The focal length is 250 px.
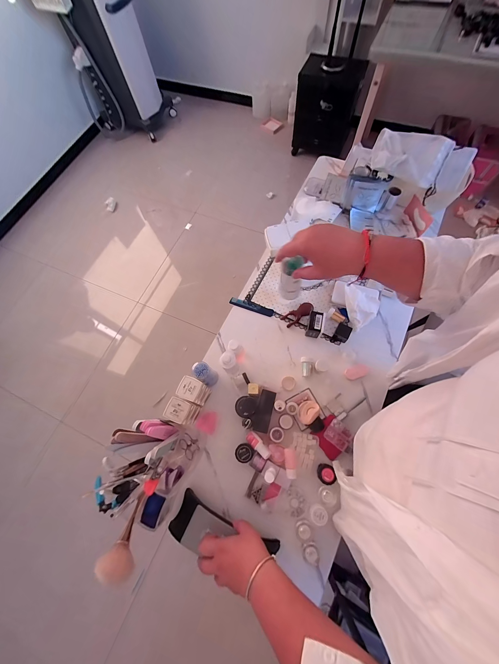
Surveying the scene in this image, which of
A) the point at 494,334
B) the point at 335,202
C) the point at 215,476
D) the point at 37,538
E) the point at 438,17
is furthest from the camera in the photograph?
the point at 37,538

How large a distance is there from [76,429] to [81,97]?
7.590 ft

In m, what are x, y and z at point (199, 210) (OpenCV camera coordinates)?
(-0.355, -0.870, 1.784)

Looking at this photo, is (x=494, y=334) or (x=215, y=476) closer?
(x=494, y=334)

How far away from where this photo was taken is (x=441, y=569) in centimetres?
17.5

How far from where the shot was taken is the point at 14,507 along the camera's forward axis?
1.550m

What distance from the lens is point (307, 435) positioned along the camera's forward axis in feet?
1.848

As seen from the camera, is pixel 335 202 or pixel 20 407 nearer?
pixel 335 202

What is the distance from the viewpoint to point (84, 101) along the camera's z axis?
1.860 m

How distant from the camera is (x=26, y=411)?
1654 millimetres

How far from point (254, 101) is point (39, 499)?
10.889ft

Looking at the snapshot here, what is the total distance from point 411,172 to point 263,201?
4.516 feet

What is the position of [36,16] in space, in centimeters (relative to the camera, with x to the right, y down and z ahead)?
(-127.8, -189.6, 149.9)

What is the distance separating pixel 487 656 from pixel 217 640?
1744 millimetres

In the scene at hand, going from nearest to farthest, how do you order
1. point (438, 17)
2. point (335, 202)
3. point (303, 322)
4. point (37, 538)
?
point (303, 322) → point (335, 202) → point (438, 17) → point (37, 538)

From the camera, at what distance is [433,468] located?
0.233 meters

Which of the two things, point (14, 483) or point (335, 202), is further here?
point (14, 483)

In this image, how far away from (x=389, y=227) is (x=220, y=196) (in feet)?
4.870

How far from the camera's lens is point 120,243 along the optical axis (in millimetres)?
2472

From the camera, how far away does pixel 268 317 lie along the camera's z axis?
2.266 feet

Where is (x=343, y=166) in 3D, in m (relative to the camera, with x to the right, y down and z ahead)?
(0.322, -0.570, 0.856)

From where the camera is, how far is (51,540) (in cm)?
148.4

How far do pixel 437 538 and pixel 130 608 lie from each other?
172.6 centimetres
